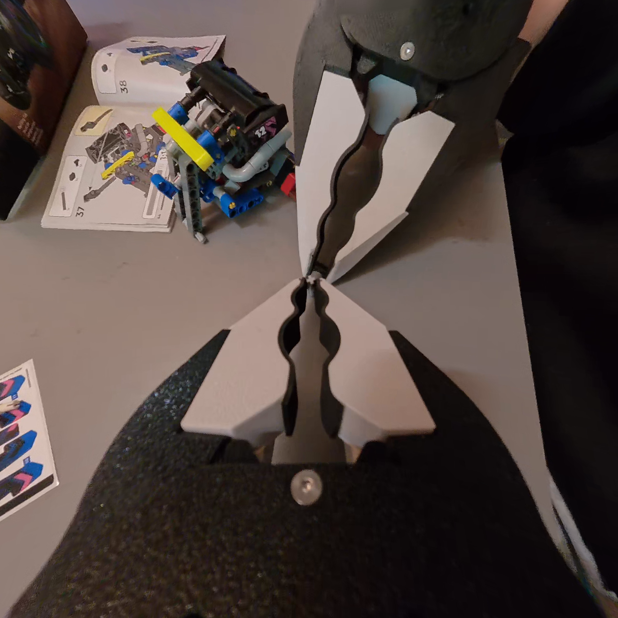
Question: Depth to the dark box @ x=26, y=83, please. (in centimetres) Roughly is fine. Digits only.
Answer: 22

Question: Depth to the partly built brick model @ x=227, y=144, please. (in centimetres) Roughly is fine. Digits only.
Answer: 16

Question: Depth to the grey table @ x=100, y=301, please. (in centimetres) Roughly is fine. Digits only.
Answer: 18

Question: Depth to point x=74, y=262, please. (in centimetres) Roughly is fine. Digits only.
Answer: 19

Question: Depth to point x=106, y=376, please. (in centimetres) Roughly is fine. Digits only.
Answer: 16

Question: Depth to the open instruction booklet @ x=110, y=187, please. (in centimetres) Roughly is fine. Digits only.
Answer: 20

